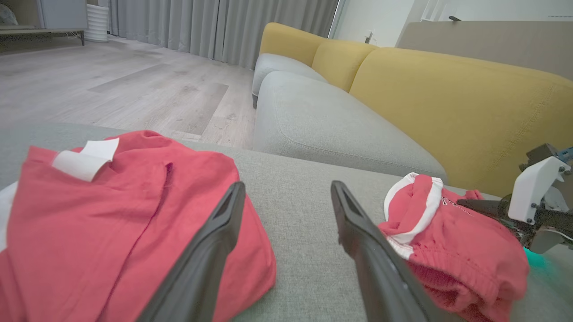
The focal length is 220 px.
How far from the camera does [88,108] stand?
1046 mm

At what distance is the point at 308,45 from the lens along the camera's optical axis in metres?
2.402

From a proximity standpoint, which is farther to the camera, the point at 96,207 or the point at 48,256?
the point at 96,207

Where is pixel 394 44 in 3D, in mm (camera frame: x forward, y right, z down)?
(1614, 808, -956)

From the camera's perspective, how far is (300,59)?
2472 mm

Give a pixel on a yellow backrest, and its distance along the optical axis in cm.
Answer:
[447,103], 75.6 cm

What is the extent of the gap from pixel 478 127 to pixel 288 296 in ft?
2.565

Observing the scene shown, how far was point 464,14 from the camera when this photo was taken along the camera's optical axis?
135.0 centimetres

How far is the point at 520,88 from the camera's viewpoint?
0.556m

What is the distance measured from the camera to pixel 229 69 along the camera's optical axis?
2.764 metres

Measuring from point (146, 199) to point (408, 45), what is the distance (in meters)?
1.859

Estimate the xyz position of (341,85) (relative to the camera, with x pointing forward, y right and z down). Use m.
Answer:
(1.607, 0.406, -0.630)

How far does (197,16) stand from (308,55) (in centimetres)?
165.4

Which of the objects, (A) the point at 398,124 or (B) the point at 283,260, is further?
(A) the point at 398,124

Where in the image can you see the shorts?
(451,250)

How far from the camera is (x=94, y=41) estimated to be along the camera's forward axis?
223.0 centimetres

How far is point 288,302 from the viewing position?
5.88 inches

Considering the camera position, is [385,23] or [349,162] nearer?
[349,162]

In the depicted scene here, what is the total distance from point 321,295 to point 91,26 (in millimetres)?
3226
